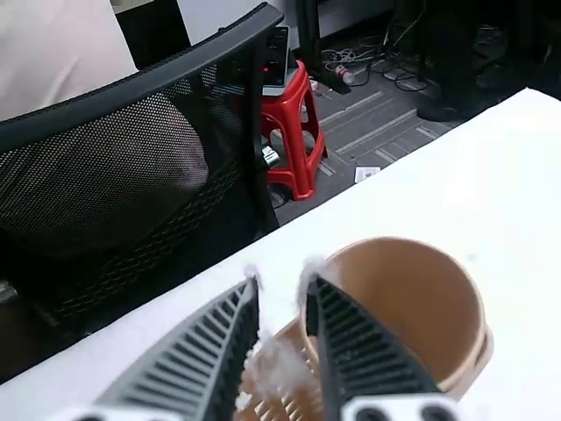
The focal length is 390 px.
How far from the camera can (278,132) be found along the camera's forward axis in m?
1.444

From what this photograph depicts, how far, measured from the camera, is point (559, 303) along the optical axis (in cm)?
34.8

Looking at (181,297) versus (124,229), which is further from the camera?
(124,229)

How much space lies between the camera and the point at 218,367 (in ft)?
0.290

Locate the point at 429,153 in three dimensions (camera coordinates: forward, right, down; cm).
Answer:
(50.1, 18.7, -7.2)

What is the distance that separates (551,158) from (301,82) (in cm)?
87.2

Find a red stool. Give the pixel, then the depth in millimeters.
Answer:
(294,122), 1216 millimeters

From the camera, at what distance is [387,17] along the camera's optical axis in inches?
80.90

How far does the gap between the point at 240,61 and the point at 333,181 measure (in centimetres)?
94.2

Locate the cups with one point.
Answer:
(413, 298)

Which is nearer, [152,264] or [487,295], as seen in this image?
[487,295]

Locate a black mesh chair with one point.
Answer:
(132, 176)

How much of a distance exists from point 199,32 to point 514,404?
5.062 feet

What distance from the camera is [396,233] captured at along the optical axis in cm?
42.4

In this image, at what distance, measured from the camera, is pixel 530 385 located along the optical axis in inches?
12.10

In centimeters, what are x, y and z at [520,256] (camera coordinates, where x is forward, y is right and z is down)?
(38.5, 23.2, 4.4)

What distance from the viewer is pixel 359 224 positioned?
0.440m

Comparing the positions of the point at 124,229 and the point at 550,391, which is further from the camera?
the point at 124,229

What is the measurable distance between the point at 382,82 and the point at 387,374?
6.190ft

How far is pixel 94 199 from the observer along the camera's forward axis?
1.750 ft
